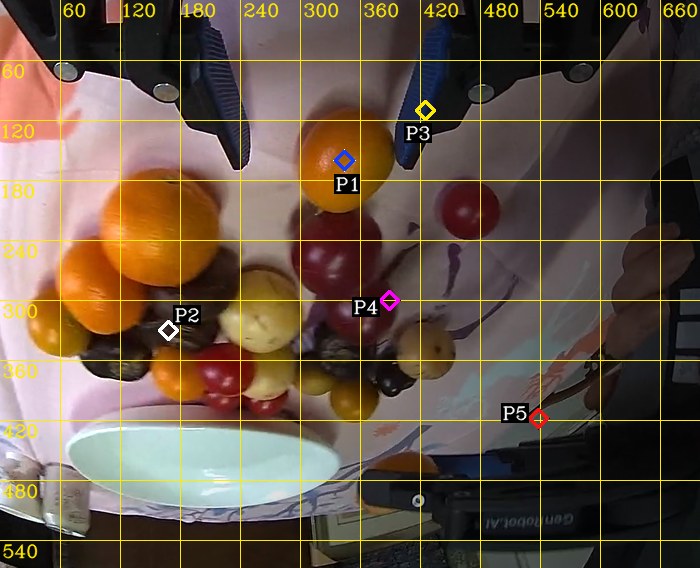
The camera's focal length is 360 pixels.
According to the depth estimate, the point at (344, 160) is 11 cm from the camera.
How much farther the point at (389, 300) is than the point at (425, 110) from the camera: 10 cm.
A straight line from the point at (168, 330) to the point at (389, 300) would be 11 cm long.
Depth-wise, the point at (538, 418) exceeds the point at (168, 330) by 102 cm.
